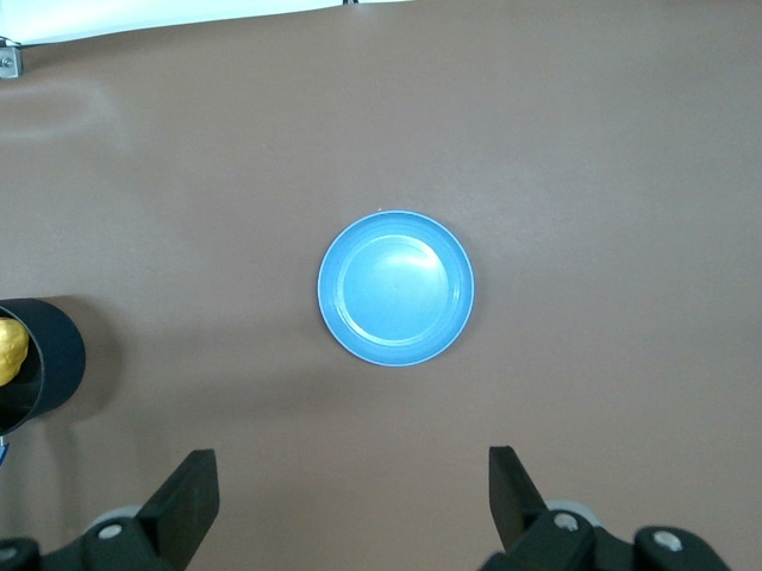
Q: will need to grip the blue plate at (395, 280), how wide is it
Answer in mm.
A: 195 millimetres
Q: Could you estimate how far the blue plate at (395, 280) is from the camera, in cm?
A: 59.1 centimetres
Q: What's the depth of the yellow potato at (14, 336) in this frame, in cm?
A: 57.7 centimetres
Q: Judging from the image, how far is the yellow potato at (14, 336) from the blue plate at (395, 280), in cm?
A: 48.8 centimetres
